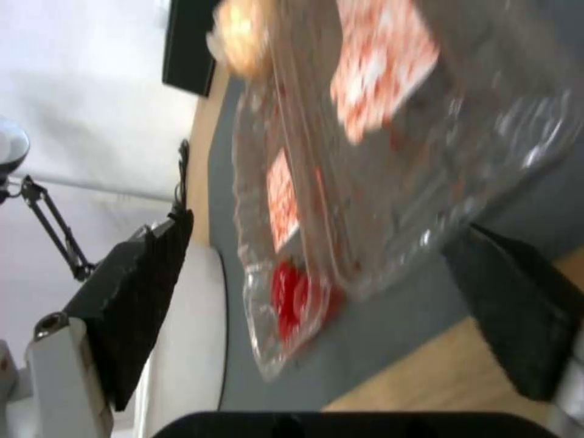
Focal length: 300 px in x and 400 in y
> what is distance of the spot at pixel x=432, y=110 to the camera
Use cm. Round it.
14 centimetres
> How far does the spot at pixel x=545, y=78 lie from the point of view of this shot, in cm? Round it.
11 centimetres
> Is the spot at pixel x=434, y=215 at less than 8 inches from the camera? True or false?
True
